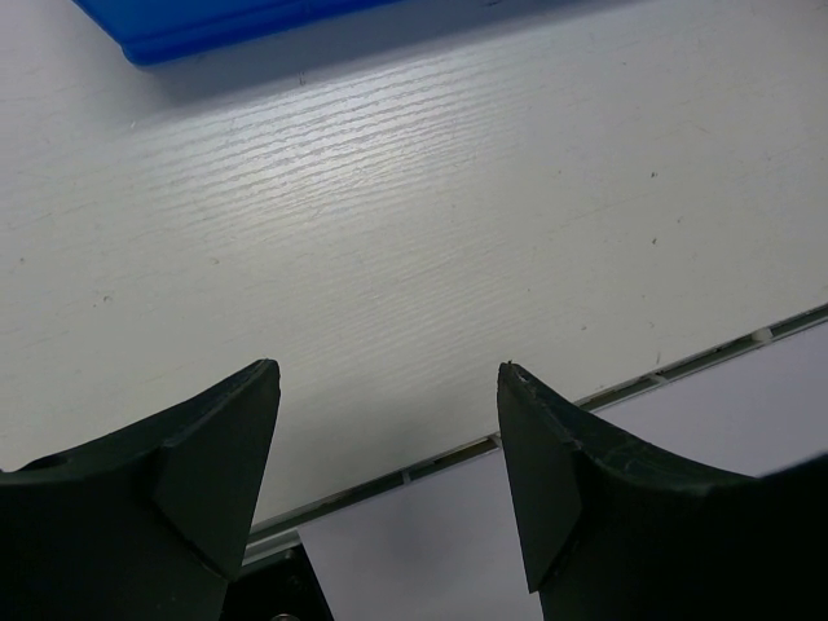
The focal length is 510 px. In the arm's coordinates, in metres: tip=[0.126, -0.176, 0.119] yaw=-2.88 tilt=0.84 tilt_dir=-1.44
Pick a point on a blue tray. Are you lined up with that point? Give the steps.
Blue tray: at (157, 31)
Spot straight below the gripper: (363, 337)
Offset right in the image ~ -0.089 m
Offset up in the image ~ 0.134 m
Image right, in the arm's axes = (cos(yaw), sin(yaw)) = (cos(-2.88), sin(-2.88)) = (-0.966, -0.259)
Image up, in the arm's axes = (-sin(yaw), cos(yaw)) = (0.259, -0.966)
Move = offset right * image right + offset up * image up = -0.089 * (-0.966, -0.259) + 0.134 * (0.259, -0.966) = (0.121, -0.106) m
Target = tip + move = (0.126, -0.176) + (0.121, -0.106) = (0.247, -0.282) m
Length of the move = sqrt(0.121**2 + (-0.106)**2) = 0.161 m
Lined up (within 0.02 m)? 0.161 >= 0.02, so no
